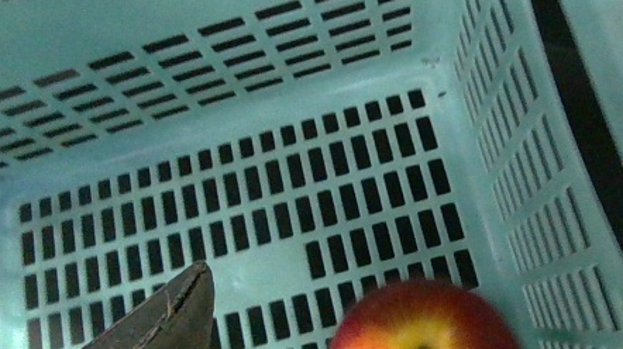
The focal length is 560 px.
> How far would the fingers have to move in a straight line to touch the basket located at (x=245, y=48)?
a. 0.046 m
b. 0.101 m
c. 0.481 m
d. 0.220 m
d
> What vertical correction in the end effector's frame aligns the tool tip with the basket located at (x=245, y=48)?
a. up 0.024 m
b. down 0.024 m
b
